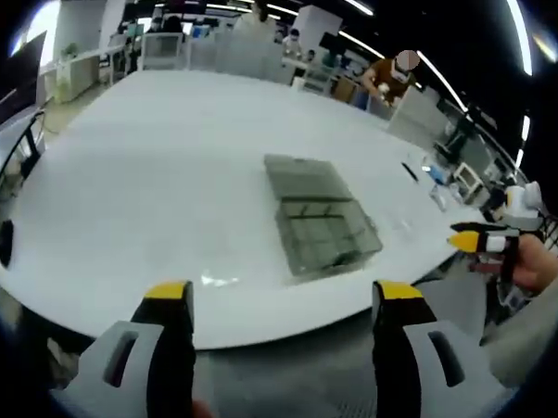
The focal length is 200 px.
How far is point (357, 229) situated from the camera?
14.01 inches

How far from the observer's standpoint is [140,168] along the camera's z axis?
311 millimetres

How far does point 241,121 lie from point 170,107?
0.808 feet

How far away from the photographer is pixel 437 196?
62.9cm

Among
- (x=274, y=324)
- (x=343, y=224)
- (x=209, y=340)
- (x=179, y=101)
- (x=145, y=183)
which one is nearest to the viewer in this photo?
(x=209, y=340)

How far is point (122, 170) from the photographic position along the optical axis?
0.292m

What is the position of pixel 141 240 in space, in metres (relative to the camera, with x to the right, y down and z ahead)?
(-0.198, 0.048, 0.231)

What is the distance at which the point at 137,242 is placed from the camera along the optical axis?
0.745 ft

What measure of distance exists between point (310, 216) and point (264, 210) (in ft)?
0.278

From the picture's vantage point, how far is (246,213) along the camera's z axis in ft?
1.064

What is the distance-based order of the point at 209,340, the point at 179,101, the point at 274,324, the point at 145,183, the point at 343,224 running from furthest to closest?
the point at 179,101, the point at 343,224, the point at 145,183, the point at 274,324, the point at 209,340

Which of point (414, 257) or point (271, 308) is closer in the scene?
point (271, 308)

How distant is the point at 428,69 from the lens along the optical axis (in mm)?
2878

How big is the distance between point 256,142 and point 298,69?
9.243ft

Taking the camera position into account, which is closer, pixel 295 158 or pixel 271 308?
pixel 271 308

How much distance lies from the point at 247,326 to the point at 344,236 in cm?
23.7

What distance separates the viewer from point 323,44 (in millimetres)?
2980

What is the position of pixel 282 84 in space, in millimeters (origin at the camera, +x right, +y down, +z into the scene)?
(17, -744, 1018)

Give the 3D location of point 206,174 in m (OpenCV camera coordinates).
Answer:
(-0.139, -0.064, 0.354)

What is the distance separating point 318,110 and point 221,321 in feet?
2.966

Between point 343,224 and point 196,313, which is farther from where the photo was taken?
point 343,224

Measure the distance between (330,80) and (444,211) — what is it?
2.966m

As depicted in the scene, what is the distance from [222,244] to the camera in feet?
0.902
